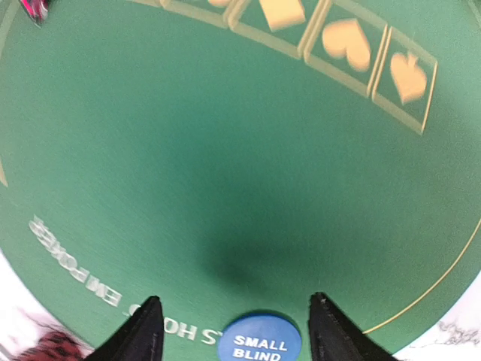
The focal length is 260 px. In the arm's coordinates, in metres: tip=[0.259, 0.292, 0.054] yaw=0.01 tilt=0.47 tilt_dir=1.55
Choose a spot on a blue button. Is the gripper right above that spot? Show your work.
Blue button: at (259, 338)
Where the gripper would land: (235, 277)
Error right in the image ≈ 0.013 m
Error up in the image ≈ -0.038 m
Image right, in the arm's axes = (cos(yaw), sin(yaw)) = (cos(0.01), sin(0.01)) = (1.000, 0.010)
Image up, in the arm's axes = (-sin(yaw), cos(yaw)) = (-0.010, 1.000)
Move = error right × image right + error up × image up = 0.013 × (1.000, 0.010) + (-0.038) × (-0.010, 1.000) = (0.013, -0.038) m
Goal = tip + move = (0.259, 0.292) + (0.013, -0.038) = (0.272, 0.254) m
Length of the move = √(0.013² + (-0.038)²) = 0.040 m
Lined up (within 0.02 m)? 0.040 ≥ 0.02, so no
